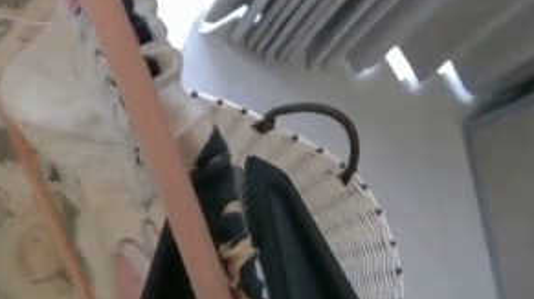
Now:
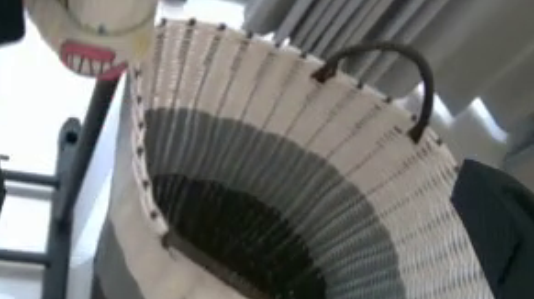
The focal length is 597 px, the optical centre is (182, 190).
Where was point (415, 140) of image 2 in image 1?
[345, 182]
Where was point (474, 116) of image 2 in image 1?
[442, 81]
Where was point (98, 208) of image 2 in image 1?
hidden
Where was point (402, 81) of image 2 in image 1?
[371, 53]
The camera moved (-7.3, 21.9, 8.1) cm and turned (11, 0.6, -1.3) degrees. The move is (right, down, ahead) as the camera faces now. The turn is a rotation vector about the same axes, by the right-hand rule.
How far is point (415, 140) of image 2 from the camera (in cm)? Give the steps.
Match in image 1: (345, 182)
Lens distortion: small
Corrected for the turn = (345, 182) rotated by (-11, -0.6, 1.3) degrees = (340, 301)
Disparity in y = 301 − 140 = 161 px
Pixels from centre = 301 − 190 = 111 px
Depth = (focal length × move down − pixels from centre × move ahead) ÷ disparity = (597 × 21.9 − 111 × 8.1) ÷ 161 = (13074.3 − 899.1) ÷ 161 = 12175.2 ÷ 161 = 75.6 cm
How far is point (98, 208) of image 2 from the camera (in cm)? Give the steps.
Match in image 1: hidden, so can't triangulate
Depth ≈ 108.1 cm
